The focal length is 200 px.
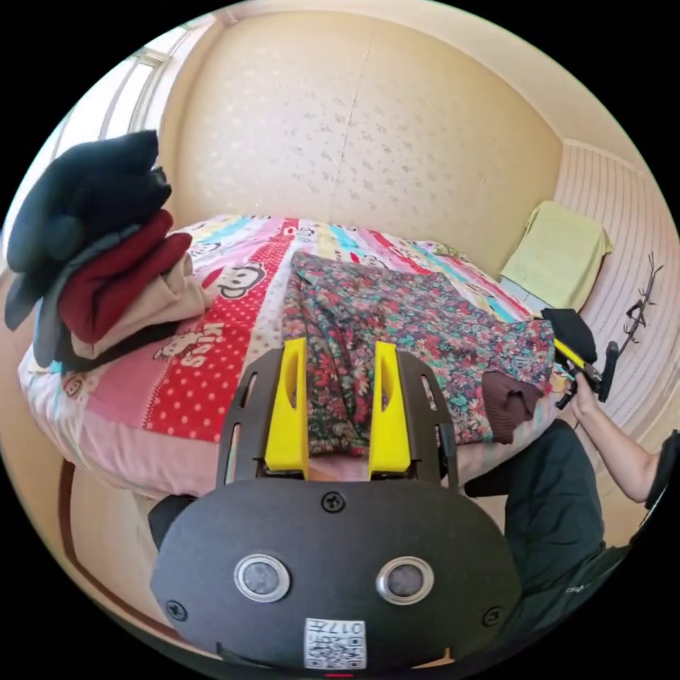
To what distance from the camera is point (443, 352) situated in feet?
1.056

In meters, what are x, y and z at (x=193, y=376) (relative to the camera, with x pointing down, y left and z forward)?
(0.035, 0.190, 0.213)

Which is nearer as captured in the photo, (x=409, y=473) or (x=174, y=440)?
(x=409, y=473)

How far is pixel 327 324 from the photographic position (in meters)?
0.321

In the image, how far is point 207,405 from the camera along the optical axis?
0.191 m

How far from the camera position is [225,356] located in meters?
0.248

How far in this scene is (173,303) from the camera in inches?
8.98

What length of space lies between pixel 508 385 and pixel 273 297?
487mm

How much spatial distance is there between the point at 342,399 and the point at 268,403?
167 mm

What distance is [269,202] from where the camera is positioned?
1105 millimetres

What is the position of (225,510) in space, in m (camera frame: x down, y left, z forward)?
(0.046, 0.033, 0.040)

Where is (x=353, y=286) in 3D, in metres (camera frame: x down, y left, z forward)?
(-0.136, -0.026, 0.429)

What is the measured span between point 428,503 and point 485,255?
7.166 feet

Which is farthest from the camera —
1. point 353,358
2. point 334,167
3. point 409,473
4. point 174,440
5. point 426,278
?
point 334,167

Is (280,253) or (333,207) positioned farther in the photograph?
(333,207)

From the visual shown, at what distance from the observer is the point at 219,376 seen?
8.77 inches

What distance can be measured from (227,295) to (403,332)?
1.167ft

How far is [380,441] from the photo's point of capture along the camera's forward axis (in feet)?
0.230

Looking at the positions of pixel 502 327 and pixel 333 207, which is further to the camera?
pixel 333 207

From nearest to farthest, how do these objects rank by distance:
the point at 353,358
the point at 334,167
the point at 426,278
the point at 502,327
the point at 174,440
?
the point at 174,440, the point at 353,358, the point at 502,327, the point at 426,278, the point at 334,167

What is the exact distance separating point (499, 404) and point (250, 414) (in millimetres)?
347

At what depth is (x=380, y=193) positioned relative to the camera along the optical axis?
1.151m

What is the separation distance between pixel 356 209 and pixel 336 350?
136.2 cm
